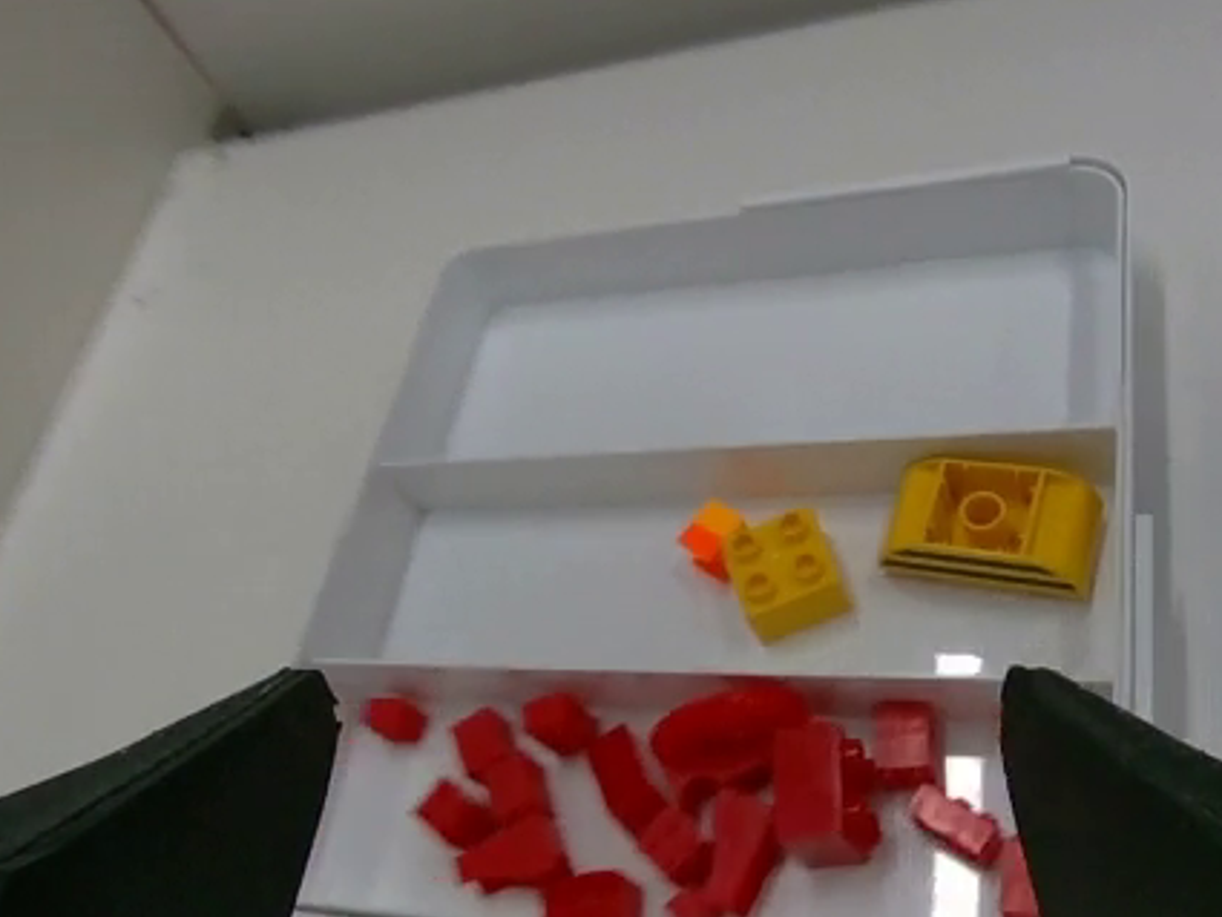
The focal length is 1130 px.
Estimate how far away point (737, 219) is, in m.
0.42
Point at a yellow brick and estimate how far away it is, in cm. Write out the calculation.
Pixel: (780, 561)
Opposite edges: (765, 522), (804, 624)
Size in the image = sqrt((804 - 765)^2 + (624 - 522)^2) = 109 px
Real size ≈ 3.5 cm
Depth = focal length * real size / size in the image = 1130 * 3.5 / 109 = 36.3 cm
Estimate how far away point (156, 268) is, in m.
0.59
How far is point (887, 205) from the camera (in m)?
0.40
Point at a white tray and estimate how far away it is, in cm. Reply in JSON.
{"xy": [766, 355], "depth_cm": 42.2}
